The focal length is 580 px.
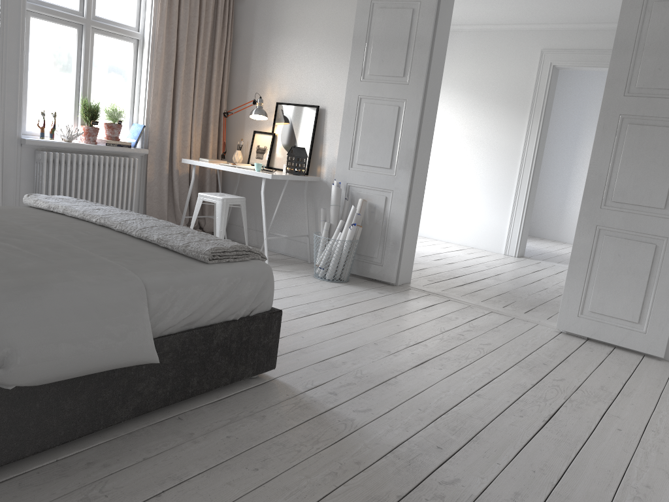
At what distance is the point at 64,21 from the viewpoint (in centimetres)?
451

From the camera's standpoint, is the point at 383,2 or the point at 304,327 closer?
the point at 304,327

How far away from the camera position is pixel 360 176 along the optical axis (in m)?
4.79

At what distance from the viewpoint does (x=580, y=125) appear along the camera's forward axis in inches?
366

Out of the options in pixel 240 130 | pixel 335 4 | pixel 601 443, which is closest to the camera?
pixel 601 443

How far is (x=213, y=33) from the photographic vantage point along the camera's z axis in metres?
5.49

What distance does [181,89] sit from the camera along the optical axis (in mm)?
5217

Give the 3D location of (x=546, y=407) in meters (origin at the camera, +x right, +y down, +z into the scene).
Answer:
(0.98, 0.73, 2.68)

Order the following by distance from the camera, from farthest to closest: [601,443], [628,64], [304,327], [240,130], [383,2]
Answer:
[240,130]
[383,2]
[628,64]
[304,327]
[601,443]

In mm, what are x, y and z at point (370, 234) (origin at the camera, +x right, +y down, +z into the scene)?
(295, -116, 4799)

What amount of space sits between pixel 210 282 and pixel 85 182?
299 centimetres

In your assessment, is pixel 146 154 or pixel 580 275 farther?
pixel 146 154

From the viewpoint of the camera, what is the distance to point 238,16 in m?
5.62

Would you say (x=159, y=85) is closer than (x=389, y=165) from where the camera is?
No

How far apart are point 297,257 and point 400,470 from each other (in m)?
3.52

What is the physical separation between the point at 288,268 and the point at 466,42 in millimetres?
4324

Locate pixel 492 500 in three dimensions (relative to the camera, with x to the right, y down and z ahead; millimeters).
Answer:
(512, 816, 1881)

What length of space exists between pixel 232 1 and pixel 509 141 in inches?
146

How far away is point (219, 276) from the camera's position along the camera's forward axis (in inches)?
88.9

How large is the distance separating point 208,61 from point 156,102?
0.73 meters

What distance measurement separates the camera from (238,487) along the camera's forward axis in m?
1.77

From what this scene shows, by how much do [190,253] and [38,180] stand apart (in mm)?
2783

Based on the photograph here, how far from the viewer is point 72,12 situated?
4549mm
